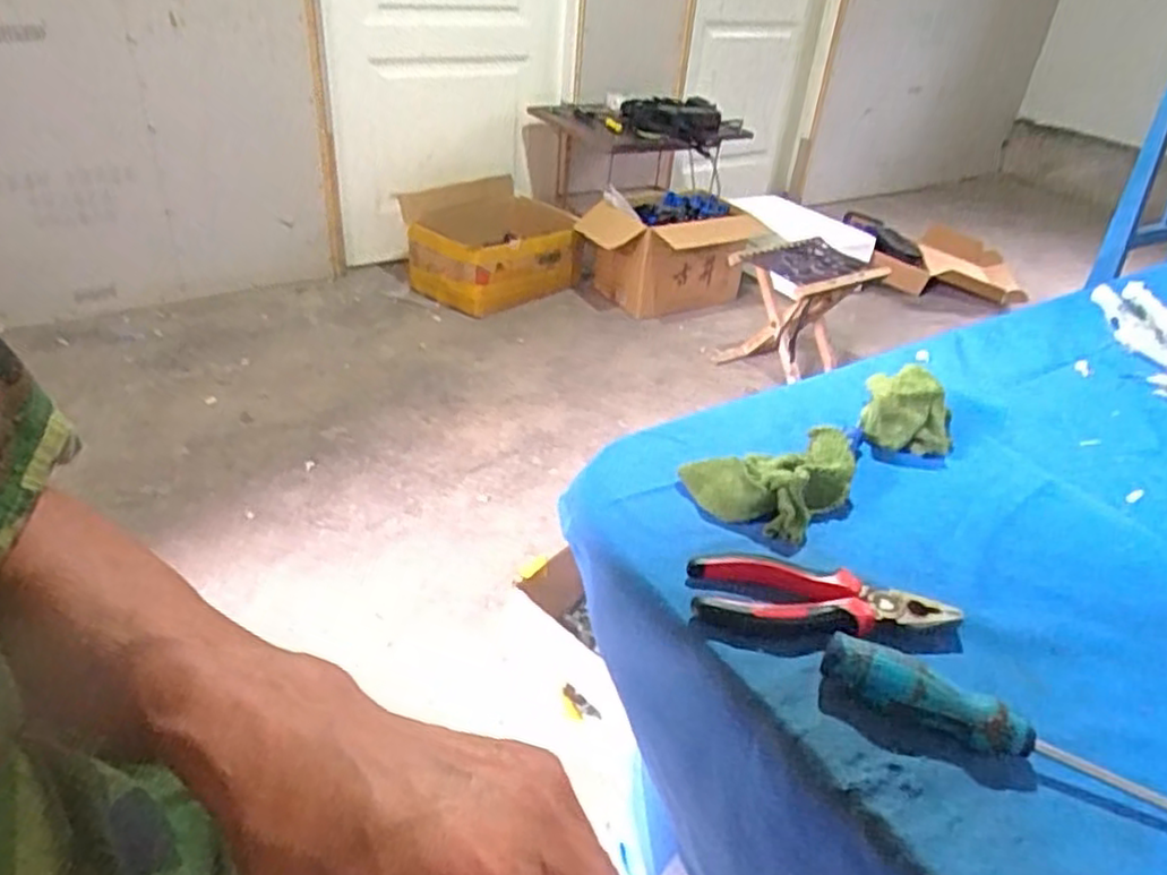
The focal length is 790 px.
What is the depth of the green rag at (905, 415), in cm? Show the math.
Opposite edges: (914, 362), (914, 454)
Actual size ≈ 7.7 cm
Size in pixels = 454 − 362 = 92 px
Depth = focal length × actual size / size in pixels = 790 × 7.7 / 92 = 66.1 cm
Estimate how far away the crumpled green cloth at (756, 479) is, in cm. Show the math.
Opposite edges: (689, 497), (855, 449)
Actual size ≈ 12.8 cm
Size in pixels = √((855 − 689)² + (497 − 449)²) = 173 px
Depth = focal length × actual size / size in pixels = 790 × 12.8 / 173 = 58.5 cm
